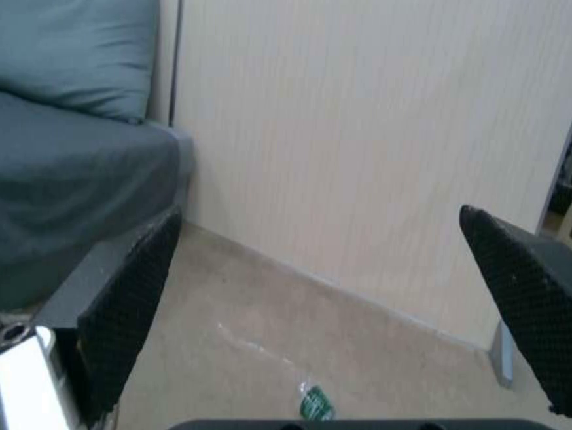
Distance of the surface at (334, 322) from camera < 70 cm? no
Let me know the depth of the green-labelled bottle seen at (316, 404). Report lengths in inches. About 25.2 in from the camera.
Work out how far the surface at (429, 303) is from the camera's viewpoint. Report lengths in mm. That's 1085 mm.
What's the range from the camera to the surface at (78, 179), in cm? Depth: 77.1 cm.
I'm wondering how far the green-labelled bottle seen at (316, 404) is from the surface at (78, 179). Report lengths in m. Just about 0.671 m.
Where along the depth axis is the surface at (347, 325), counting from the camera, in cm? I'd say 101.7 cm.
